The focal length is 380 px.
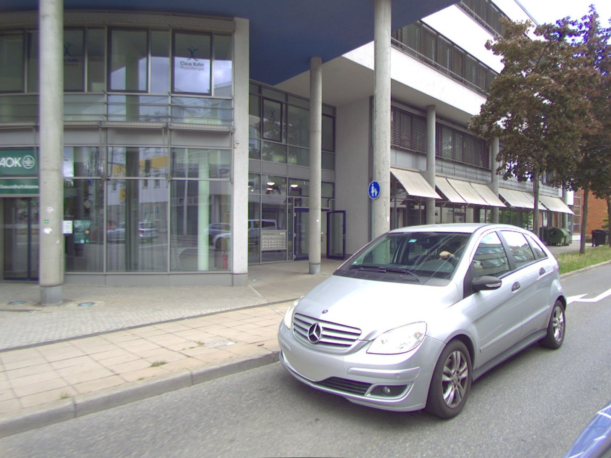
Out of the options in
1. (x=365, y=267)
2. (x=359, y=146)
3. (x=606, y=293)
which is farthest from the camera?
(x=359, y=146)

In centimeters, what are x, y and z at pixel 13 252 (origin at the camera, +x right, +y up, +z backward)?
(-921, -72, -1199)

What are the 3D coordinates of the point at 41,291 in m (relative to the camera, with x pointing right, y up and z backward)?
(-5.36, -1.22, -7.71)

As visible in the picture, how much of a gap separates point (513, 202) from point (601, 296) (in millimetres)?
15303

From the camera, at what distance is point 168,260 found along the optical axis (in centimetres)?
1001

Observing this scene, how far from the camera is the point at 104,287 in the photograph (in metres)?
9.51

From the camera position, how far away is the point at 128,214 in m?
10.5

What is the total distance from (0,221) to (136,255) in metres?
3.85

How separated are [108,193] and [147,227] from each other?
1.31m

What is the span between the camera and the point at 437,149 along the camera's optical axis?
19757mm

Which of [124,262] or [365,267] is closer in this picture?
[365,267]

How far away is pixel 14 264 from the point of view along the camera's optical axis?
35.5 feet

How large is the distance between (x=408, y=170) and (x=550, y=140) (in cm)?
537

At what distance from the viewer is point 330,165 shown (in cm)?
1829

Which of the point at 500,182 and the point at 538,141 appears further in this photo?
the point at 500,182

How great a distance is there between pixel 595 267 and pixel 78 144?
18.5 metres

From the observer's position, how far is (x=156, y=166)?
10514 millimetres

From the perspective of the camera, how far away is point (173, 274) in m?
10.1

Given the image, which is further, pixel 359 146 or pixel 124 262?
pixel 359 146

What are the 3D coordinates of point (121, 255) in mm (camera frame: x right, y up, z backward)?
(-5087, -711, -10510)

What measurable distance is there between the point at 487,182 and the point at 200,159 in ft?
60.4

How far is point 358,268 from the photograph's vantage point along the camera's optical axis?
14.0 feet

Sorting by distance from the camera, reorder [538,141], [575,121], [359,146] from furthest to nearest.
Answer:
1. [359,146]
2. [538,141]
3. [575,121]
